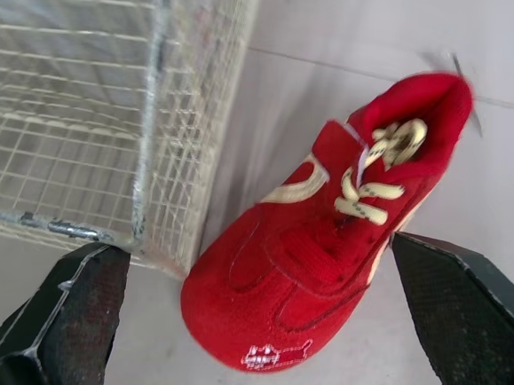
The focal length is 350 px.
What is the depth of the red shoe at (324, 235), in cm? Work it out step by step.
True span ≈ 16.5 cm
Endpoints: (212, 354), (467, 85)
Span in the image = sqrt((467 - 212)^2 + (354 - 85)^2) = 371 px
Distance from the camera = focal length * true span / span in the image = 350 * 16.5 / 371 = 15.6 cm
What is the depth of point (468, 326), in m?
0.068
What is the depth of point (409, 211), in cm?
14.3
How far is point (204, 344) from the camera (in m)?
0.150
